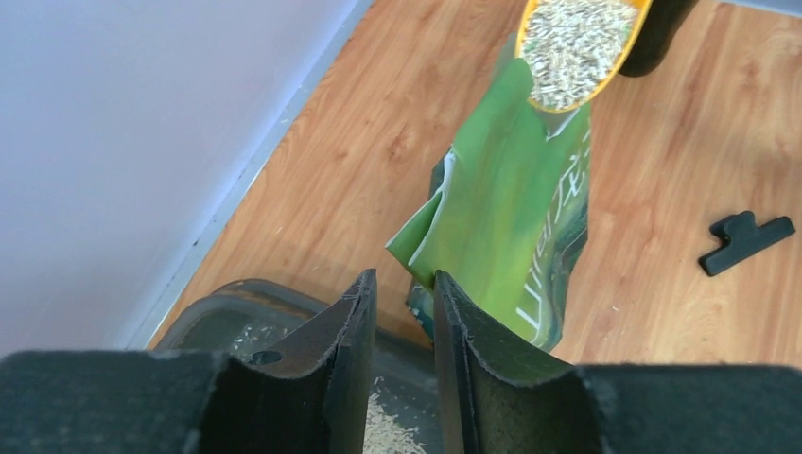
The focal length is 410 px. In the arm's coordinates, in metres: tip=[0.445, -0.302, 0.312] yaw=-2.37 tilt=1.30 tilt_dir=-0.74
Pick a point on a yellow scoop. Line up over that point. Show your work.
Yellow scoop: pixel (630, 42)
Going straight down, the gripper lands at: (456, 359)
Gap right in the picture ~ 0.110 m
Gap up in the picture ~ 0.127 m
Picture right, in the arm's axes = (cos(yaw), sin(yaw)) = (cos(-2.37), sin(-2.37)) = (-0.717, -0.697)
Picture up, in the arm's axes = (-sin(yaw), cos(yaw)) = (0.697, -0.717)
Move = gap right * picture right + gap up * picture up = 0.110 * (-0.717, -0.697) + 0.127 * (0.697, -0.717) = (0.010, -0.168) m
New position = tip + move = (0.445, -0.302) + (0.010, -0.168) = (0.455, -0.470) m
Length of the move = sqrt(0.010**2 + (-0.168)**2) = 0.168 m
Already lined up (within 0.02 m)? 0.168 >= 0.02, so no
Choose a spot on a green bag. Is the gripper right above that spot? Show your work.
Green bag: pixel (496, 231)
Going straight down, the gripper lands at: (456, 359)
Gap right in the picture ~ 0.037 m
Gap up in the picture ~ 0.037 m
Picture right, in the arm's axes = (cos(yaw), sin(yaw)) = (cos(-2.37), sin(-2.37)) = (-0.717, -0.697)
Picture up, in the arm's axes = (-sin(yaw), cos(yaw)) = (0.697, -0.717)
Move = gap right * picture right + gap up * picture up = 0.037 * (-0.717, -0.697) + 0.037 * (0.697, -0.717) = (-0.001, -0.052) m
New position = tip + move = (0.445, -0.302) + (-0.001, -0.052) = (0.444, -0.354) m
Length of the move = sqrt((-0.001)**2 + (-0.052)**2) = 0.052 m
Lined up (within 0.02 m)? 0.052 >= 0.02, so no
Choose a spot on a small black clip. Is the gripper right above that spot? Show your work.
Small black clip: pixel (747, 238)
Going straight down, the gripper lands at: (456, 359)
Gap right in the picture ~ 0.300 m
Gap up in the picture ~ 0.114 m
Picture right, in the arm's axes = (cos(yaw), sin(yaw)) = (cos(-2.37), sin(-2.37)) = (-0.717, -0.697)
Picture up, in the arm's axes = (-sin(yaw), cos(yaw)) = (0.697, -0.717)
Move = gap right * picture right + gap up * picture up = 0.300 * (-0.717, -0.697) + 0.114 * (0.697, -0.717) = (-0.136, -0.291) m
New position = tip + move = (0.445, -0.302) + (-0.136, -0.291) = (0.309, -0.593) m
Length of the move = sqrt((-0.136)**2 + (-0.291)**2) = 0.321 m
Lined up (within 0.02 m)? 0.321 >= 0.02, so no
